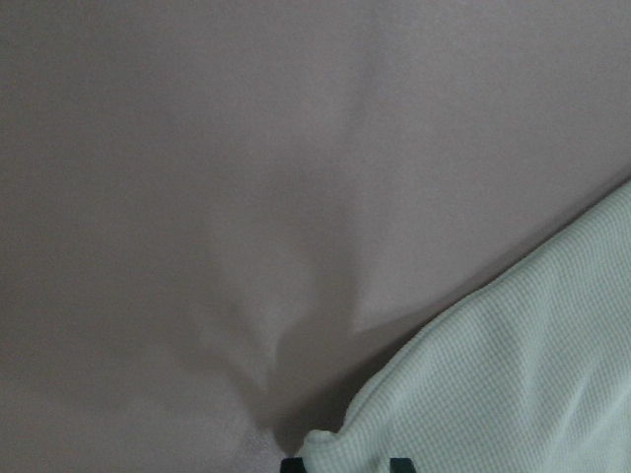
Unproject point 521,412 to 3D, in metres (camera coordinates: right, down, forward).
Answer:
(0.078, 0.066, 0.174)

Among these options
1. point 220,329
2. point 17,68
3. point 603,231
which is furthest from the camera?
point 603,231

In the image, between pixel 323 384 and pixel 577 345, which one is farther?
pixel 577 345

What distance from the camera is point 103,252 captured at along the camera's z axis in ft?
0.434

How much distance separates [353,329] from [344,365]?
0.014 m

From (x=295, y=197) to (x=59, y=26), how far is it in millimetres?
77

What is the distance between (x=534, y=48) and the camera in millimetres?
149

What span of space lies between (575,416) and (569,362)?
0.078 ft

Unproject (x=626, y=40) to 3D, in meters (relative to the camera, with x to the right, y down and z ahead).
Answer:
(0.106, -0.068, 0.156)

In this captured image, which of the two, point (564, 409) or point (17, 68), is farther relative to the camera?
point (564, 409)

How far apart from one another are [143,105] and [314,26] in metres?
0.053

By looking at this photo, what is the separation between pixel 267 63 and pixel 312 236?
53 mm

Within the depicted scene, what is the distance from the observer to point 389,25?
13.7 cm

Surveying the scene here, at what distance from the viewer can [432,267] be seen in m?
0.162

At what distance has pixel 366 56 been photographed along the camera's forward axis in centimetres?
13.8

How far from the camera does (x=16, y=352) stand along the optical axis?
133 mm

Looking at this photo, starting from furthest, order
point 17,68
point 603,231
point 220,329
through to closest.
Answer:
point 603,231
point 220,329
point 17,68

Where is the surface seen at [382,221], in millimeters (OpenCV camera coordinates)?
(22, -6, 153)

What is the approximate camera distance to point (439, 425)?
167 mm

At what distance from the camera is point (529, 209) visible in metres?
0.167

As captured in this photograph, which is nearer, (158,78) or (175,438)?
(158,78)

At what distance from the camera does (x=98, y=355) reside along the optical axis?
0.139 m

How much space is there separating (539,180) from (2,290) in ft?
0.577
